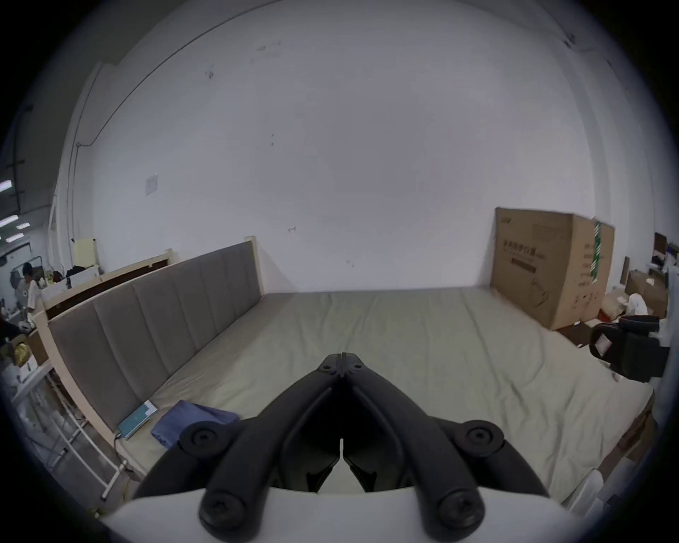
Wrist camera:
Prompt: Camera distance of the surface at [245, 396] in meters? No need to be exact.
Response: Close to 0.45 m.

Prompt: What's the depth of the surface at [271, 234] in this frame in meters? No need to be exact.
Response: The camera is 1.17 m from the surface at [271, 234].

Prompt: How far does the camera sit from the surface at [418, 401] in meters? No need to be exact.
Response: About 0.41 m.

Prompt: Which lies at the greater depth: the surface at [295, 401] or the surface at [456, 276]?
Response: The surface at [456, 276], by depth.

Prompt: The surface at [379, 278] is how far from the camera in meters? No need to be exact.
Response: About 1.17 m.

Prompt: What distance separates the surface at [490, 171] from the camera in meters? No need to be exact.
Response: The surface at [490, 171] sits about 0.89 m away.

